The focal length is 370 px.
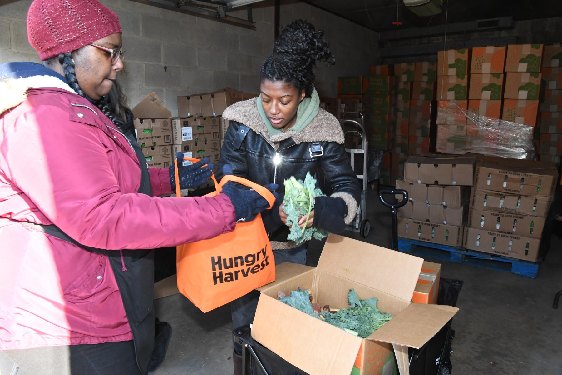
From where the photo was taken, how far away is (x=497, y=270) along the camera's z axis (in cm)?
345

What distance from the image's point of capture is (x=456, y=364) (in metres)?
2.16

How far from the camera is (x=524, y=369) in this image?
7.00ft

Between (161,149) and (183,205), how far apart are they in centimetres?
297

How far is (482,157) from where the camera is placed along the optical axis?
12.3 feet

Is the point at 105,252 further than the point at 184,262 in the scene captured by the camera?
No

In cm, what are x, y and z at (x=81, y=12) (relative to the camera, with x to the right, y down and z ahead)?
(-51, -45, 96)

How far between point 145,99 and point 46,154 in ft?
9.67

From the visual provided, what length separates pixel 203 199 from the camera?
0.99 metres

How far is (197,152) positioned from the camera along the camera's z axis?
4027mm

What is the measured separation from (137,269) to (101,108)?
0.54 meters

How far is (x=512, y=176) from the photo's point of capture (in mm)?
3240

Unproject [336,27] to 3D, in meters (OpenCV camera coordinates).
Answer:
(1.01, -2.89, 6.72)

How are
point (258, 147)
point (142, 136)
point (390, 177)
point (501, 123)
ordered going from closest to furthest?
point (258, 147) → point (142, 136) → point (501, 123) → point (390, 177)

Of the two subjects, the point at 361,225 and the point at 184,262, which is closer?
the point at 184,262

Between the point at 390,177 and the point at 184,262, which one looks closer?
the point at 184,262

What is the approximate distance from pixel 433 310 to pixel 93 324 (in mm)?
1044

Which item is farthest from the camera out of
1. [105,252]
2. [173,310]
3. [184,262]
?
[173,310]

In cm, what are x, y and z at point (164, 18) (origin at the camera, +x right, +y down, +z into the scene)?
(-127, -185, 406)

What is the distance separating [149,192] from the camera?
1115 millimetres

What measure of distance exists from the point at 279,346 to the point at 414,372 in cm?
49

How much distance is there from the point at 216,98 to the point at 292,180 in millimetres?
3067

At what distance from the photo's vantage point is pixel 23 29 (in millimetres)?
3047
